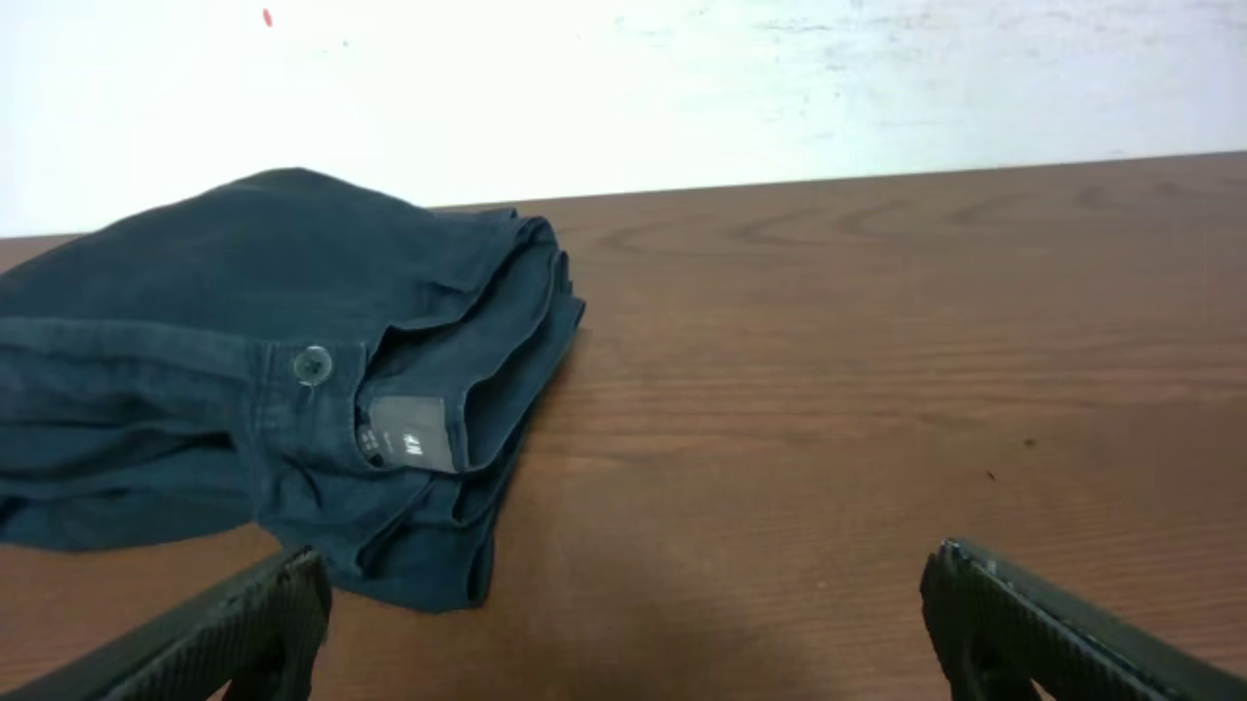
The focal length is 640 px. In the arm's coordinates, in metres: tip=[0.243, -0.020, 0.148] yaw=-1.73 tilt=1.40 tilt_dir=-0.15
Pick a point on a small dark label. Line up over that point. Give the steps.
Small dark label: pixel (414, 433)
Where the gripper would land: below the image
Gap right in the image ≈ -0.082 m
Gap up in the image ≈ 0.121 m
Image right, in the arm's axes = (cos(yaw), sin(yaw)) = (cos(-1.73), sin(-1.73)) = (-0.159, -0.987)
Image up, in the arm's axes = (-sin(yaw), cos(yaw)) = (0.987, -0.159)
Move = gap right × image right + gap up × image up = -0.082 × (-0.159, -0.987) + 0.121 × (0.987, -0.159) = (0.132, 0.062) m
New position = tip + move = (0.243, -0.020) + (0.132, 0.062) = (0.375, 0.042) m
Length of the move = √(0.132² + 0.062²) = 0.146 m
Lined up before moving (within 0.02 m)? 0.146 ≥ 0.02, so no
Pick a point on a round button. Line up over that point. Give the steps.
Round button: pixel (308, 365)
Where the gripper would land: below the image
Gap right in the image ≈ -0.126 m
Gap up in the image ≈ 0.140 m
Image right, in the arm's axes = (cos(yaw), sin(yaw)) = (cos(-1.73), sin(-1.73)) = (-0.159, -0.987)
Image up, in the arm's axes = (-sin(yaw), cos(yaw)) = (0.987, -0.159)
Move = gap right × image right + gap up × image up = -0.126 × (-0.159, -0.987) + 0.140 × (0.987, -0.159) = (0.158, 0.102) m
New position = tip + move = (0.243, -0.020) + (0.158, 0.102) = (0.401, 0.082) m
Length of the move = √(0.158² + 0.102²) = 0.188 m
Lined up before moving (within 0.02 m)? 0.188 ≥ 0.02, so no
